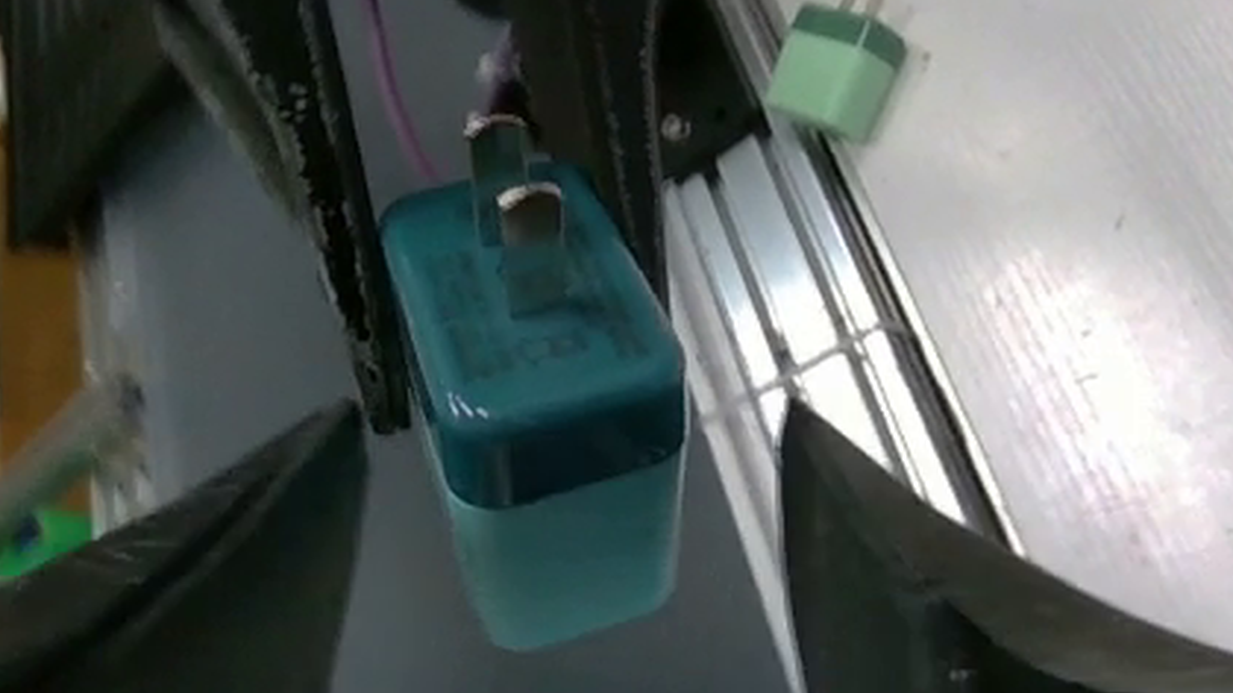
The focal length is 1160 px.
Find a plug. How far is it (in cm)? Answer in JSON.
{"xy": [535, 406], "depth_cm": 11.4}
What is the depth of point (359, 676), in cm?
59.0
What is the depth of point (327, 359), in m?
0.665
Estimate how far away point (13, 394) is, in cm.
99.4
